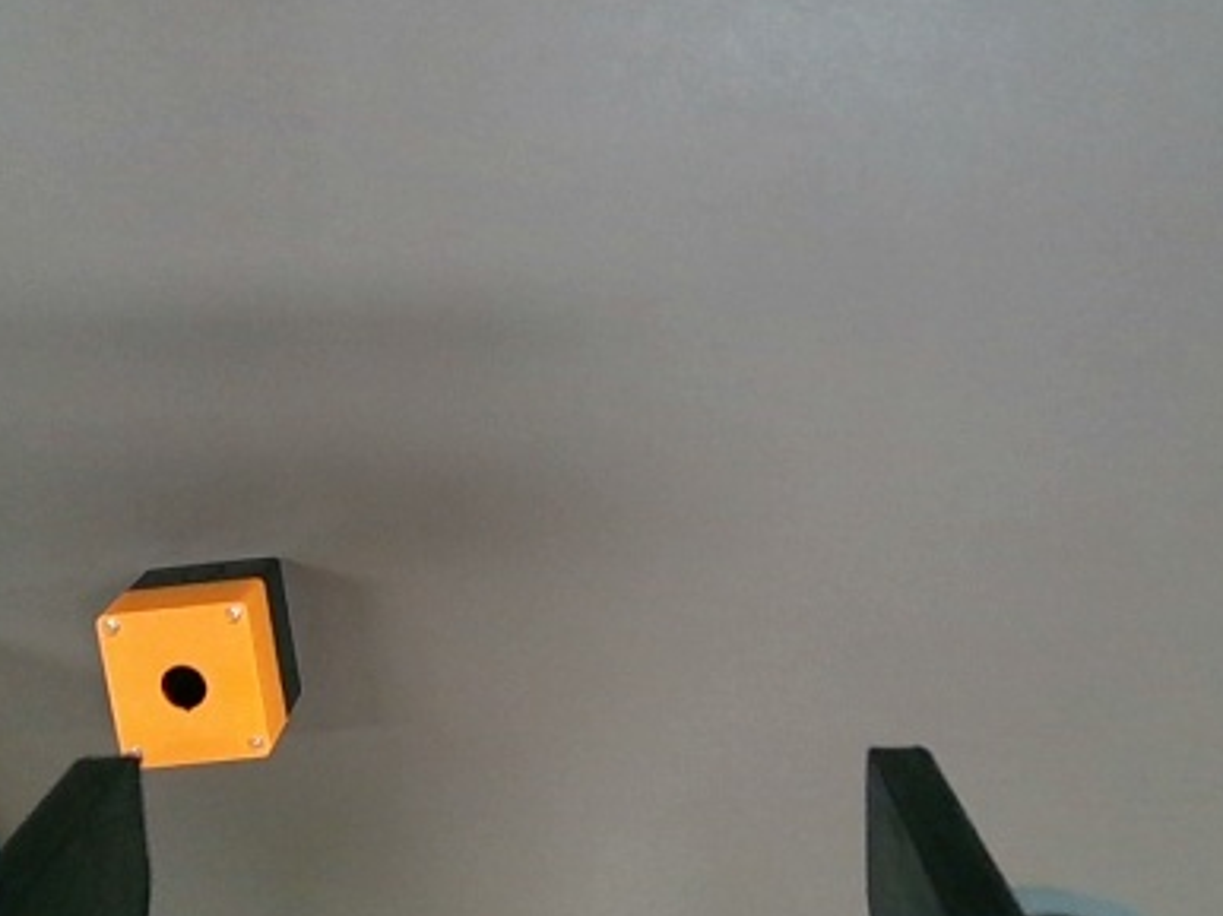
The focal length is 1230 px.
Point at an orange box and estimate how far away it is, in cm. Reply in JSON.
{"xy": [194, 641], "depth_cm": 57.0}
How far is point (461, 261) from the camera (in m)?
0.605
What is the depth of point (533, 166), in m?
0.596
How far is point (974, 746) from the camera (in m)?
0.643
